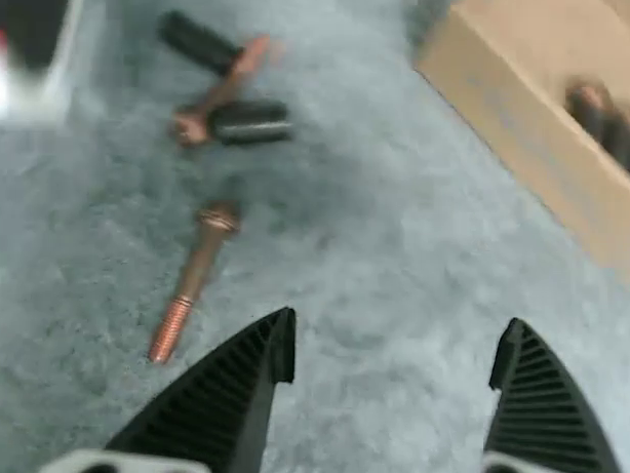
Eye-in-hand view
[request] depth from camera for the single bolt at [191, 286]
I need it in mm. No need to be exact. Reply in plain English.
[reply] Roughly 209 millimeters.
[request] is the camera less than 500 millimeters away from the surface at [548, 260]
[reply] Yes.
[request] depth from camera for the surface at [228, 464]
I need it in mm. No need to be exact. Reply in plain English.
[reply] Somewhere near 78 millimeters.
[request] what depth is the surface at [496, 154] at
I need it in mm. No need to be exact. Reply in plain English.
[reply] Maybe 259 millimeters.
